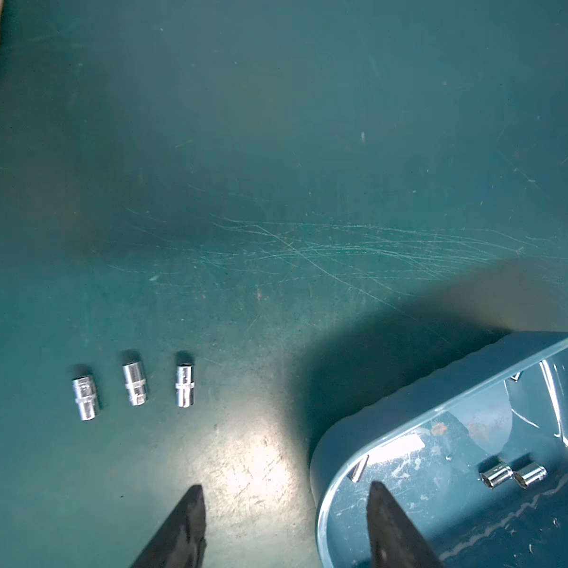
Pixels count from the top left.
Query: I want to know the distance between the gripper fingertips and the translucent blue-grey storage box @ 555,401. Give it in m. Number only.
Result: 0.28
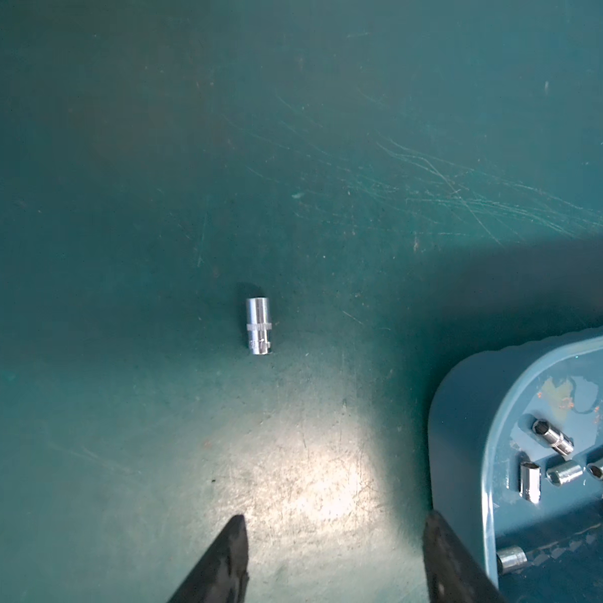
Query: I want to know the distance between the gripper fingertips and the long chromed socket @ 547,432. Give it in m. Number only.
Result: 0.18
